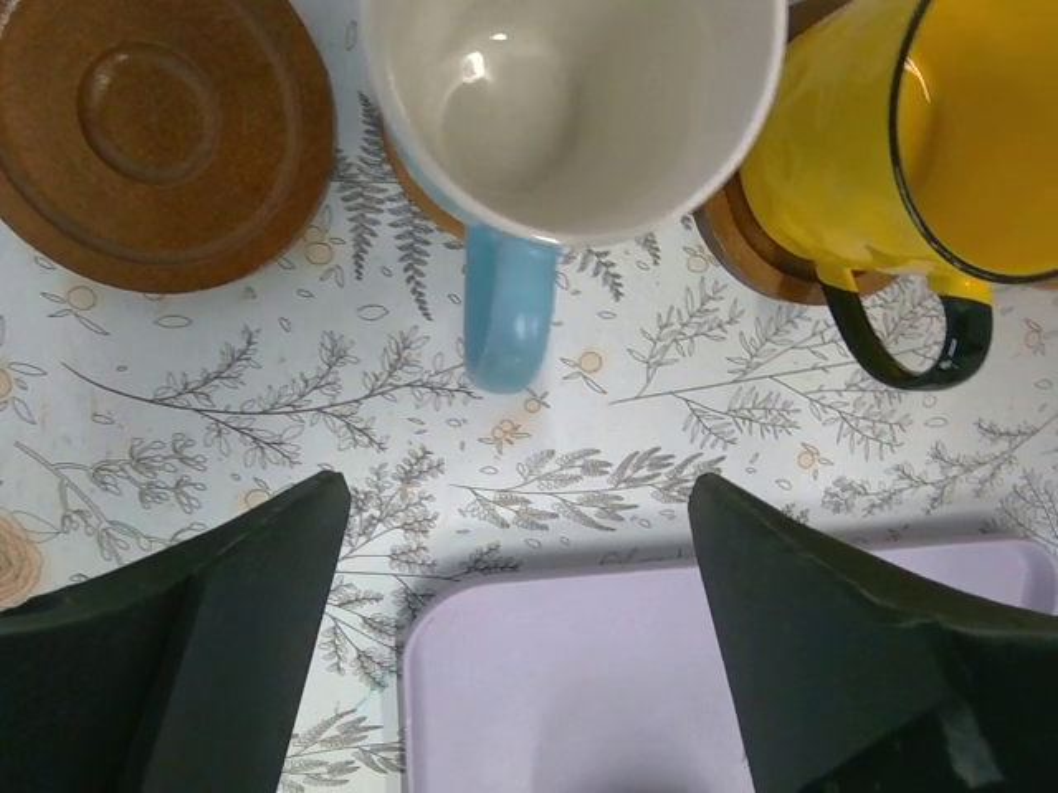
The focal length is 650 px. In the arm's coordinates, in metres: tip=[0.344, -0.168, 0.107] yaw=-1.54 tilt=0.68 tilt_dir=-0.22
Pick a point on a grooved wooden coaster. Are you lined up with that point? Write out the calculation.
Grooved wooden coaster: at (167, 131)
Where the gripper would land, going straight down: (470, 398)
Error right in the image ≈ -0.094 m
Error up in the image ≈ 0.090 m
Image right, in the arm's axes = (cos(yaw), sin(yaw)) = (cos(-1.54), sin(-1.54)) = (0.031, -1.000)
Image up, in the arm's axes = (-sin(yaw), cos(yaw)) = (1.000, 0.031)
Move = error right * image right + error up * image up = -0.094 * (0.031, -1.000) + 0.090 * (1.000, 0.031) = (0.087, 0.097) m
Goal = tip + move = (0.344, -0.168) + (0.087, 0.097) = (0.431, -0.071) m
Length of the move = sqrt(0.087^2 + 0.097^2) = 0.130 m
Lined up (within 0.02 m)? 0.130 >= 0.02, so no
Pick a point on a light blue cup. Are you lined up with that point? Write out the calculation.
Light blue cup: at (559, 124)
Where the gripper would land, going straight down: (470, 398)
Error right in the image ≈ 0.031 m
Error up in the image ≈ 0.096 m
Image right, in the arm's axes = (cos(yaw), sin(yaw)) = (cos(-1.54), sin(-1.54)) = (0.031, -1.000)
Image up, in the arm's axes = (-sin(yaw), cos(yaw)) = (1.000, 0.031)
Move = error right * image right + error up * image up = 0.031 * (0.031, -1.000) + 0.096 * (1.000, 0.031) = (0.097, -0.028) m
Goal = tip + move = (0.344, -0.168) + (0.097, -0.028) = (0.441, -0.196) m
Length of the move = sqrt(0.097^2 + (-0.028)^2) = 0.101 m
Lined up (within 0.02 m)? 0.101 >= 0.02, so no
